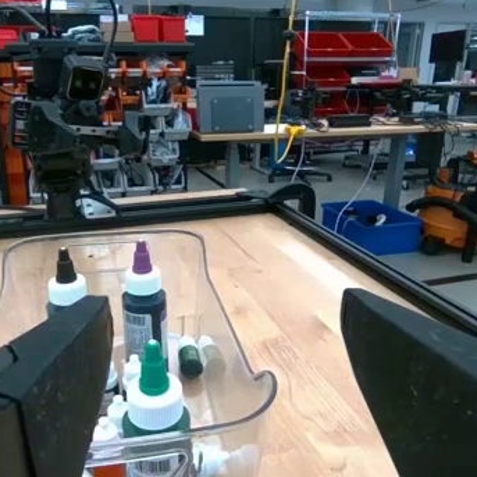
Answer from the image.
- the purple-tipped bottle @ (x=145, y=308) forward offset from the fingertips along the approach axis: 15.1 cm.
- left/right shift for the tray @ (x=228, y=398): 2.3 cm to the right.
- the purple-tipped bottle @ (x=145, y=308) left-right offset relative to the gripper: 3.6 cm to the left.
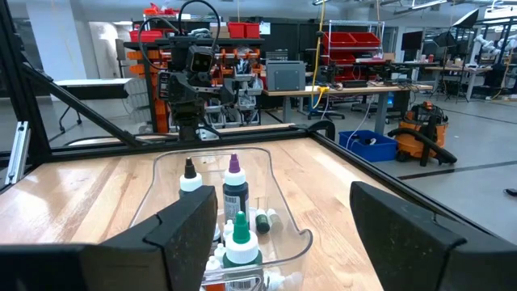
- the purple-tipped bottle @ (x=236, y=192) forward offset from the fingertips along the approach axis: 15.1 cm.
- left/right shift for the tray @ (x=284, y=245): 2.3 cm to the right.
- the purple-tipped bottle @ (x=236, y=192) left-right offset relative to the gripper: 3.6 cm to the left.
